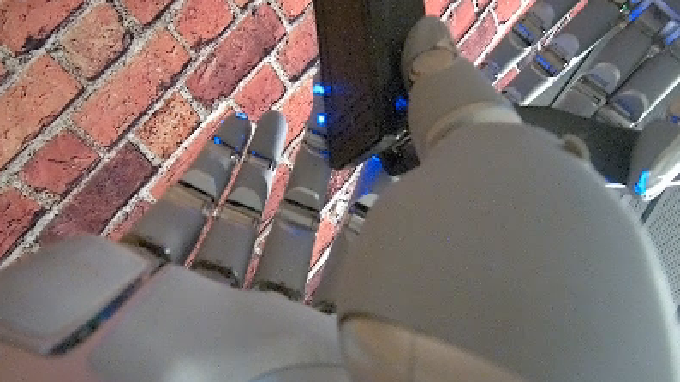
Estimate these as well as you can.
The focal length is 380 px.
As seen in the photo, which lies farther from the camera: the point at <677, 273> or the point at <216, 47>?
The point at <677, 273>, I'd say.
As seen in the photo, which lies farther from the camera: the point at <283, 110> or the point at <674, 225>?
The point at <674, 225>, I'd say.
